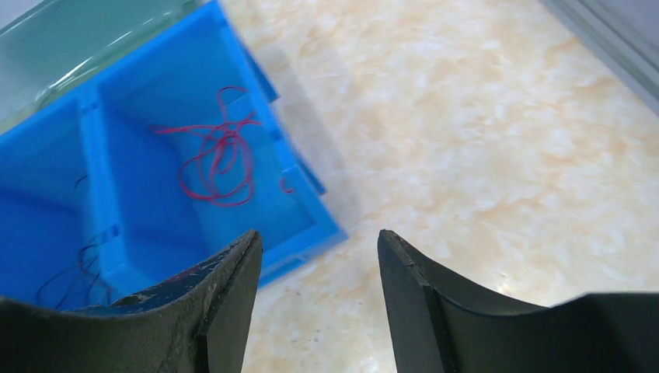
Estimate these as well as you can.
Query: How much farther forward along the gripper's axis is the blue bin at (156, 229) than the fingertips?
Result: 3.1 inches
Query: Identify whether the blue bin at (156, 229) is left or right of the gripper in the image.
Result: Left
